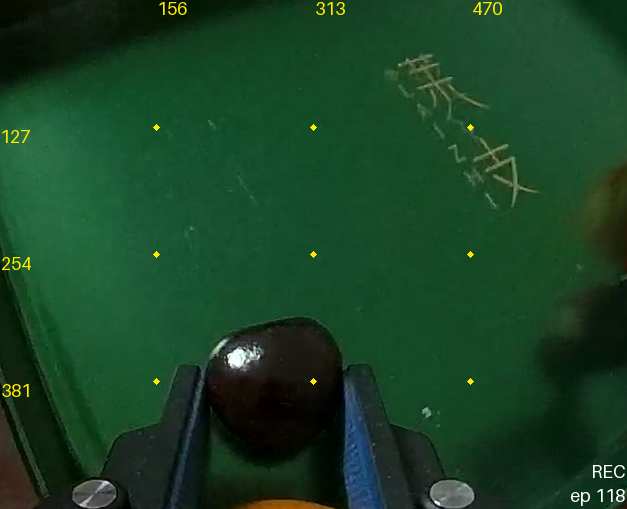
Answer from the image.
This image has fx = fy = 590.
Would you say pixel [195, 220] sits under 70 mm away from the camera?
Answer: No
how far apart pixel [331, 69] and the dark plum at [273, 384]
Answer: 112 mm
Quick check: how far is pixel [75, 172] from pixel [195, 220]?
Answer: 38 mm
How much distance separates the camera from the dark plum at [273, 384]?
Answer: 112 mm
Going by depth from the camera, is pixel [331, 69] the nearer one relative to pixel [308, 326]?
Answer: No
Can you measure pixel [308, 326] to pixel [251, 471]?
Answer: 36 mm
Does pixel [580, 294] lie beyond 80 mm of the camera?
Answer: Yes
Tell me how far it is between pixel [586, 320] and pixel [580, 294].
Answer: 8 mm
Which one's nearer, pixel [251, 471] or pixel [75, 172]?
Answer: Pixel [251, 471]
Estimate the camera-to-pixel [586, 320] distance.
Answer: 155 mm
